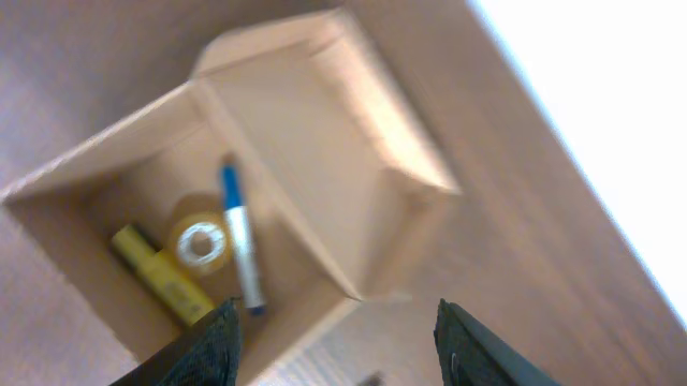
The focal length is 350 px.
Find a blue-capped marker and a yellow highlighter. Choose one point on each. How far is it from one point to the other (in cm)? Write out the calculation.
Blue-capped marker: pixel (234, 209), depth ≈ 31.5 cm
Yellow highlighter: pixel (183, 295), depth ≈ 30.1 cm
Gap in the image plane ≈ 8.5 cm
Depth gap = 31.5 - 30.1 = 1.4 cm
Distance = √(gap in the image plane² + depth gap²) = √(8.5² + 1.4²) = 8.6 cm
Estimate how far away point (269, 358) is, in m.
0.25
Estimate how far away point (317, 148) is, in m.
0.28
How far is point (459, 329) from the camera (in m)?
0.08
